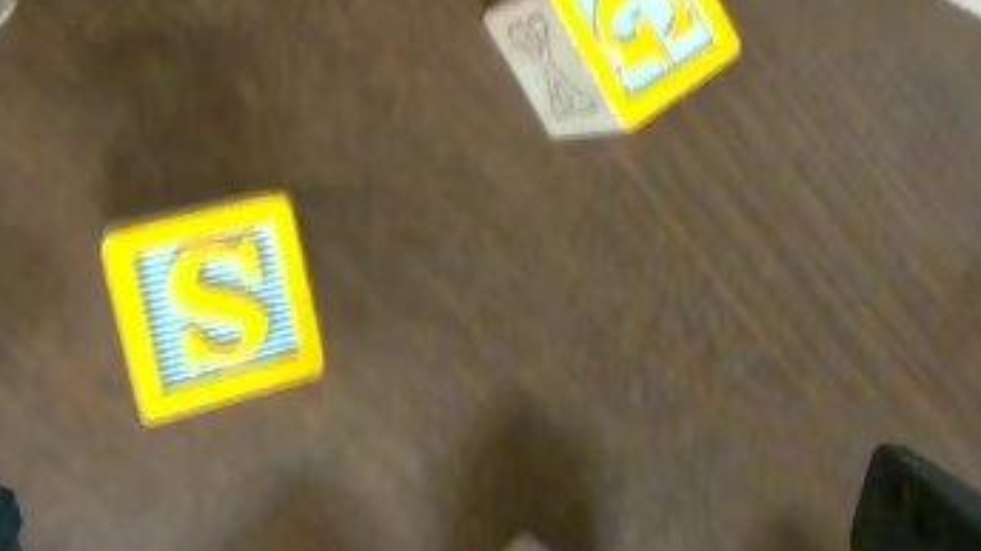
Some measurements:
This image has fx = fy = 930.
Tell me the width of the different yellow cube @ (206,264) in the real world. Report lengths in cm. About 3.0 cm, judging by the image.
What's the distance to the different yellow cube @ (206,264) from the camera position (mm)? Approximately 147 mm.
